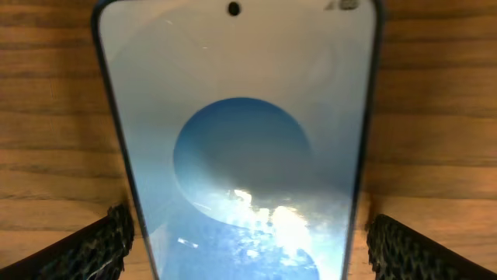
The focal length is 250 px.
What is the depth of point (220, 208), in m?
0.094
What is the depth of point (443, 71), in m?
0.075
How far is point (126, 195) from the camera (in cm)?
9.1
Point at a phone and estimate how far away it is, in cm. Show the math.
Position in the image: (238, 77)
Edges: (119, 140), (365, 140)
Size in the image = 365 - 119 = 246 px
Physical size ≈ 8.1 cm
Distance from the camera = focal length * physical size / size in the image = 250 * 8.1 / 246 = 8.2 cm
